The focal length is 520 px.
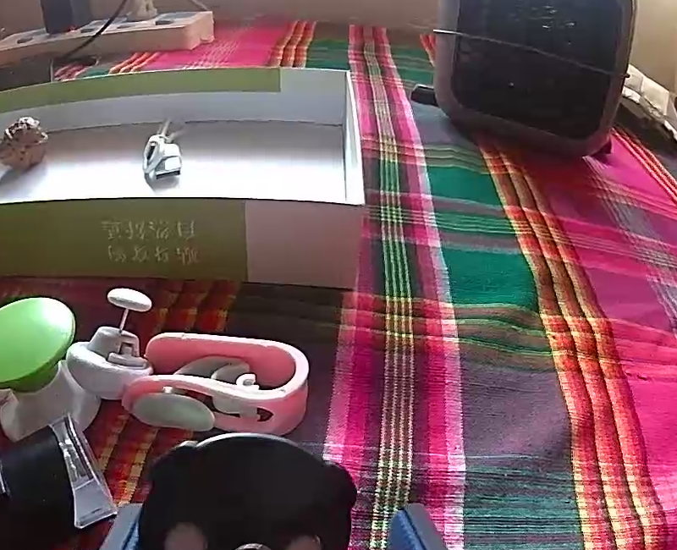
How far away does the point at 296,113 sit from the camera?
291 mm

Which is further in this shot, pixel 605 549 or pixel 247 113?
pixel 247 113

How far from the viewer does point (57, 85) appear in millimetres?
269

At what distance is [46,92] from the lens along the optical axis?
0.890ft

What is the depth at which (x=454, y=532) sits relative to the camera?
0.119 metres

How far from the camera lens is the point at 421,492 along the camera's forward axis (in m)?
0.127

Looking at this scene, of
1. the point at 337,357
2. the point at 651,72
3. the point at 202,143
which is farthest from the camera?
the point at 651,72

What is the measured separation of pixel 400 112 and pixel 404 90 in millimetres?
55

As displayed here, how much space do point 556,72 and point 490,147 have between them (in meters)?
0.065

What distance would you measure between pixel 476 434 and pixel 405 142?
0.637 ft

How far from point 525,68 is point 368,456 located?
0.816 ft

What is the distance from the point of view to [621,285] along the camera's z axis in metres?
0.211

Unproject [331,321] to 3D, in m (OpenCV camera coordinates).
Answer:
(-0.002, 0.016, 0.173)

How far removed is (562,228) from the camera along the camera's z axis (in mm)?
240

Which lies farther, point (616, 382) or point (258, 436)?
point (616, 382)

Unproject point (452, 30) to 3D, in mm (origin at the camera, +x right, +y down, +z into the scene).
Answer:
(71, -149, 286)

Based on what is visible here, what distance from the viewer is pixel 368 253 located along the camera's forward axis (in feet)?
0.673

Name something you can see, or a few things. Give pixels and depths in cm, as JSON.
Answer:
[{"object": "dark fan heater", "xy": [536, 42], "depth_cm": 26.9}]
